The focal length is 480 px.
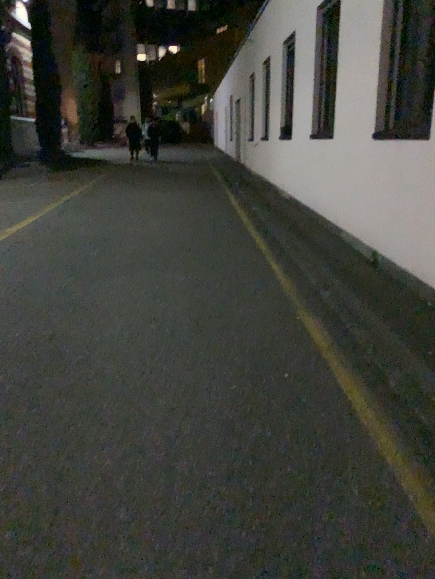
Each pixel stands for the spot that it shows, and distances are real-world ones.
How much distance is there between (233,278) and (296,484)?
274 centimetres

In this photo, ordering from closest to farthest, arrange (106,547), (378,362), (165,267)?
1. (106,547)
2. (378,362)
3. (165,267)

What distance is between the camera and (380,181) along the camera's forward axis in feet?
14.6

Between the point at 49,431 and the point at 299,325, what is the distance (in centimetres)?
194

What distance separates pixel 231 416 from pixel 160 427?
36 centimetres

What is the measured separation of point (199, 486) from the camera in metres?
1.93

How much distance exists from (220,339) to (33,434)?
1.40 meters

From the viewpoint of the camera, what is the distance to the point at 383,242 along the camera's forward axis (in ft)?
14.6

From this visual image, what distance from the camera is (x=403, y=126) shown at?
4.48 meters

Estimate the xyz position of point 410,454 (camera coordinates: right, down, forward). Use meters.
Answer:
(0.87, 0.77, 2.15)

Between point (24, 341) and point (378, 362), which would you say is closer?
point (378, 362)

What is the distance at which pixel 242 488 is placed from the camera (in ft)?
6.30

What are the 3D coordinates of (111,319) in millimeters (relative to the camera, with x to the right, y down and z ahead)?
(-789, 268, 3580)

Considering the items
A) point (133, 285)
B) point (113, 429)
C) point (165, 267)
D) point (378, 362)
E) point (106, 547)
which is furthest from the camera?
point (165, 267)

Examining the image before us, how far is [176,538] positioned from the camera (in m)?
1.69

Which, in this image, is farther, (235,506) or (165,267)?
(165,267)

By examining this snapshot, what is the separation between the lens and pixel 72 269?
4699 millimetres

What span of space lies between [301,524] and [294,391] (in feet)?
3.13

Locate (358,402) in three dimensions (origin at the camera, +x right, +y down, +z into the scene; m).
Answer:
(0.75, 0.64, 2.55)

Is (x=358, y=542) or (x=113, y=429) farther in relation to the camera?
(x=113, y=429)

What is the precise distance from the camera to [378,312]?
12.1ft

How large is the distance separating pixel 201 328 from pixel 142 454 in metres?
1.43

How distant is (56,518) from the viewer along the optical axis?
69.3 inches
